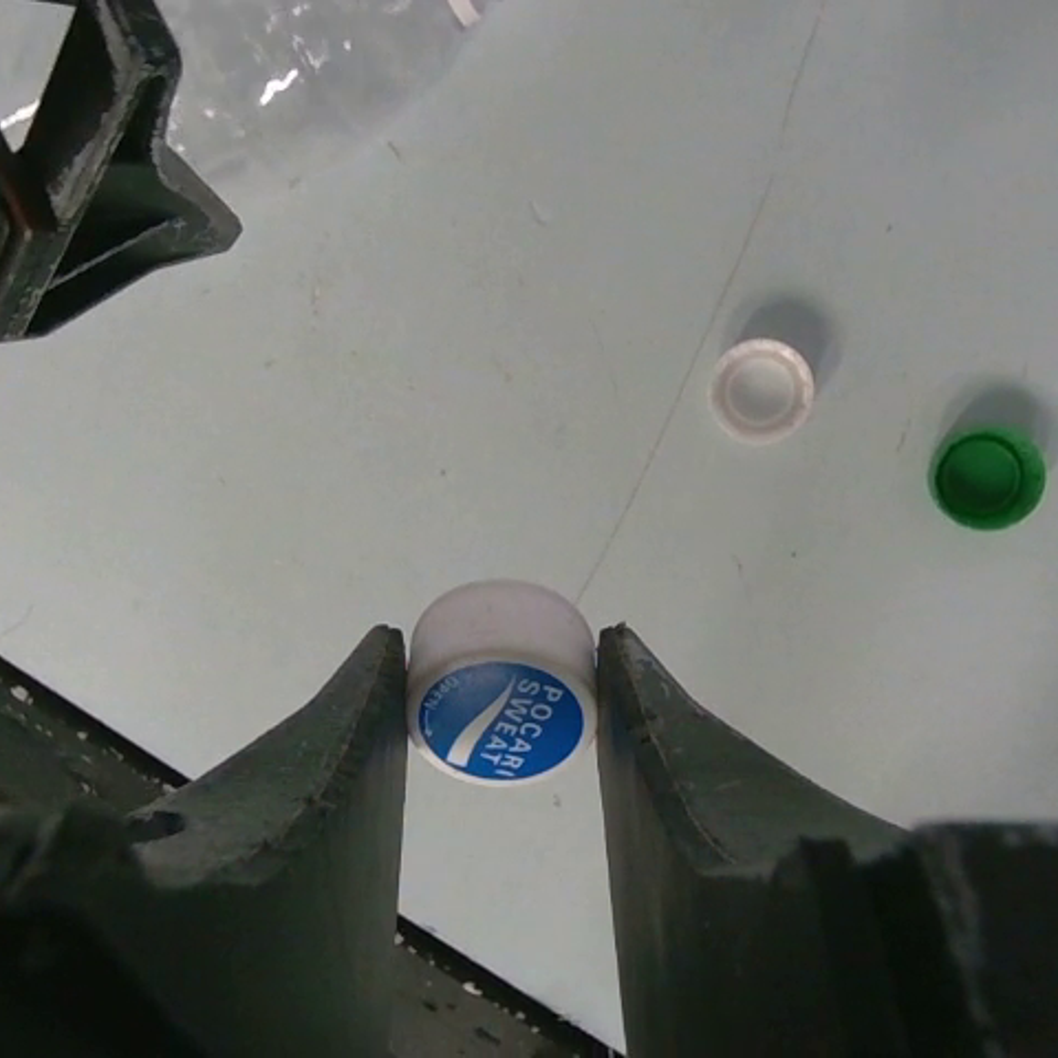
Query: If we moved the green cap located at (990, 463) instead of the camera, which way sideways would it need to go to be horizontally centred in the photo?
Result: left
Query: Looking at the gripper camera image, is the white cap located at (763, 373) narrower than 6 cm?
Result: yes
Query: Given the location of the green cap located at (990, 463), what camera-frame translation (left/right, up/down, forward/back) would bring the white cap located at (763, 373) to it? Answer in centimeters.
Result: right 6.4 cm / down 2.8 cm / back 1.2 cm
